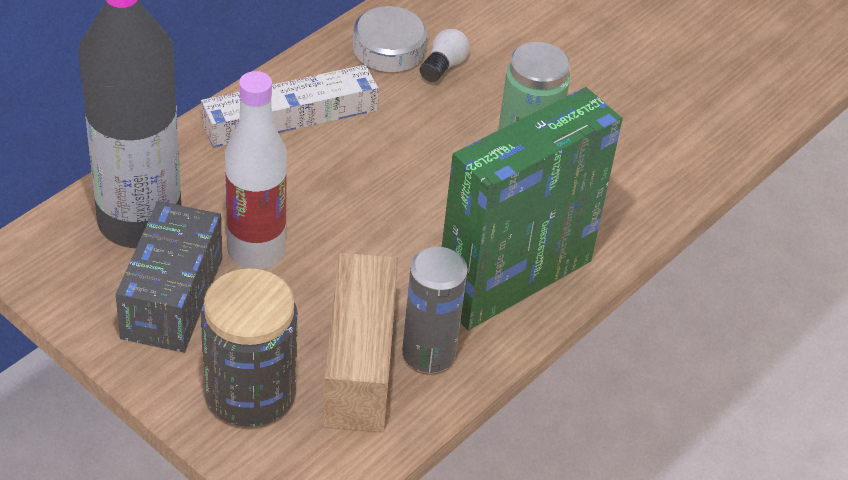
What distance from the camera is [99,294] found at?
166.3cm

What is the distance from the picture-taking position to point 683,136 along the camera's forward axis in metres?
1.879

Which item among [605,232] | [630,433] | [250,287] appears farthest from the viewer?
[630,433]

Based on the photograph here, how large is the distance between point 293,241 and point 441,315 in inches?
9.49

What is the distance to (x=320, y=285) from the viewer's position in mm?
1692

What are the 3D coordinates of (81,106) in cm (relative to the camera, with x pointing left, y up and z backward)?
(46.7, 18.2, -226.5)

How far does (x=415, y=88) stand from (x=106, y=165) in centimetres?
42.0

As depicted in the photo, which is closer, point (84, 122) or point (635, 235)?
point (635, 235)

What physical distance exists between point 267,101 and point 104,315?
0.921 feet

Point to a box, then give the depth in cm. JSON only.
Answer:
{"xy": [530, 201], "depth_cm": 157.7}

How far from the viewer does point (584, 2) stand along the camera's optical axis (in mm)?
2027

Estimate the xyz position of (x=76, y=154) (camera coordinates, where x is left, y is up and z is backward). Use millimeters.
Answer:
(484, 119, -2315)

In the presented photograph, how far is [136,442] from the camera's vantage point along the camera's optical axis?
2402 mm

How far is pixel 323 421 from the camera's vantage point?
1565 mm

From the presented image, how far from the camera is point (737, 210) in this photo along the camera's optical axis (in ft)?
9.204

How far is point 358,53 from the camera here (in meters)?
1.915

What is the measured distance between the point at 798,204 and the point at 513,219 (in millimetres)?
1364

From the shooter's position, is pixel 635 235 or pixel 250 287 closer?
pixel 250 287
